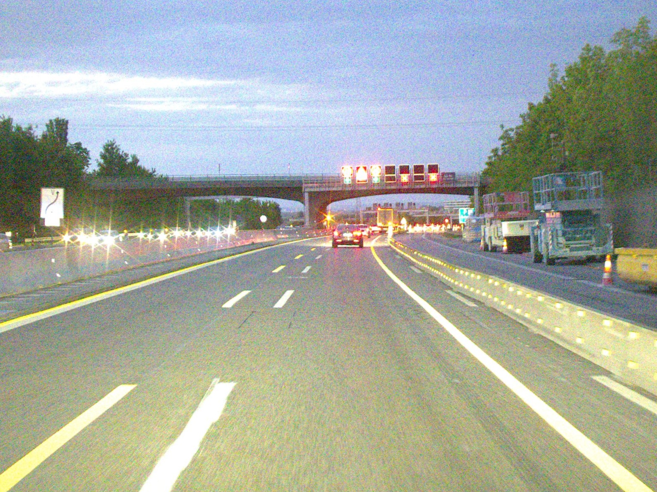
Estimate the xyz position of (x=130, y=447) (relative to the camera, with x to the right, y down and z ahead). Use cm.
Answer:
(-131, 133, 958)

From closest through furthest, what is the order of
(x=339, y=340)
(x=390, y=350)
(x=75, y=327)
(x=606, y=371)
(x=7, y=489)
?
(x=7, y=489) → (x=606, y=371) → (x=390, y=350) → (x=339, y=340) → (x=75, y=327)

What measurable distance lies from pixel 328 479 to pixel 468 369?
252 inches

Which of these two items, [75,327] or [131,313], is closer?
[75,327]

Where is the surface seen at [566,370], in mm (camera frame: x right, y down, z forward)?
(2392, 1251, 14543)

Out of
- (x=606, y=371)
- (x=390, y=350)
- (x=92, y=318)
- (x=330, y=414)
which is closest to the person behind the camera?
(x=330, y=414)

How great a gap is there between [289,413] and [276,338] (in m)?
7.20

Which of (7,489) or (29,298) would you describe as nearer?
(7,489)

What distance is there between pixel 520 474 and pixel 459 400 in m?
3.53

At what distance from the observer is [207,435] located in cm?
1019

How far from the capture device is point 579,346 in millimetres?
16735

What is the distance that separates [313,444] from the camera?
978 cm

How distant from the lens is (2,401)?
11946 mm

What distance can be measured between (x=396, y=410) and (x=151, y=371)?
3.61 meters

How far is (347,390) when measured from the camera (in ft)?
42.1

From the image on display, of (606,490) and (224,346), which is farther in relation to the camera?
(224,346)

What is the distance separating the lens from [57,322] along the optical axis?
20.8 meters

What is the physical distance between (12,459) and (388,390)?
452 cm

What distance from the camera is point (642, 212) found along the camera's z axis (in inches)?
1986

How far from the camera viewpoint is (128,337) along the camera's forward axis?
18.5 metres

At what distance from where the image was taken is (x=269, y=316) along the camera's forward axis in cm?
2222

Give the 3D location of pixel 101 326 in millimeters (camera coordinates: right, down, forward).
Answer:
(-3130, 1106, 19964)

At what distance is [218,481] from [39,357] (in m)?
7.59
